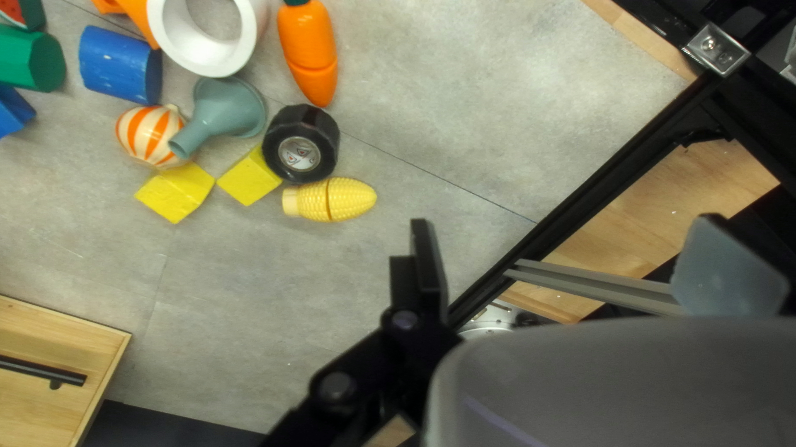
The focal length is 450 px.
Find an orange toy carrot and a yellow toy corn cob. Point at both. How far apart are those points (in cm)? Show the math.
Orange toy carrot: at (311, 51), depth ≈ 28.3 cm
Yellow toy corn cob: at (330, 199), depth ≈ 36.7 cm
Difference in the image plane ≈ 8.9 cm
Depth difference = 36.7 - 28.3 = 8.4 cm
Distance = √(difference in the image plane² + depth difference²) = √(8.9² + 8.4²) = 12.2 cm
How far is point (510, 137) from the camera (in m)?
0.357
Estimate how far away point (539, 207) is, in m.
0.407
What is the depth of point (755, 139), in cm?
28.3
